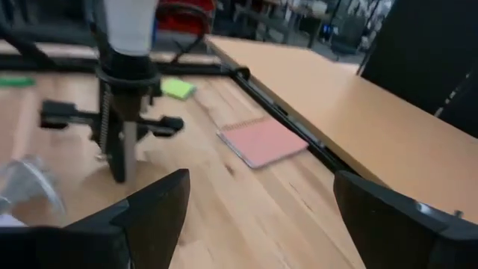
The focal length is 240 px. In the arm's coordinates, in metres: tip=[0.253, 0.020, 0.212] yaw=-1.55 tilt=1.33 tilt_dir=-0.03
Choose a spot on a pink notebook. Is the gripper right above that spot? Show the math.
Pink notebook: at (263, 142)
Where the gripper would land: below the picture
Gap right in the picture ~ 0.084 m
Gap up in the picture ~ 0.356 m
Picture right, in the arm's axes = (cos(yaw), sin(yaw)) = (cos(-1.55), sin(-1.55)) = (0.021, -1.000)
Picture up, in the arm's axes = (-sin(yaw), cos(yaw)) = (1.000, 0.021)
Move = gap right * picture right + gap up * picture up = 0.084 * (0.021, -1.000) + 0.356 * (1.000, 0.021) = (0.358, -0.077) m
New position = tip + move = (0.253, 0.020) + (0.358, -0.077) = (0.611, -0.057) m
Distance to move = sqrt(0.358**2 + (-0.077)**2) = 0.366 m
Lined up (within 0.02 m)? 0.366 >= 0.02, so no
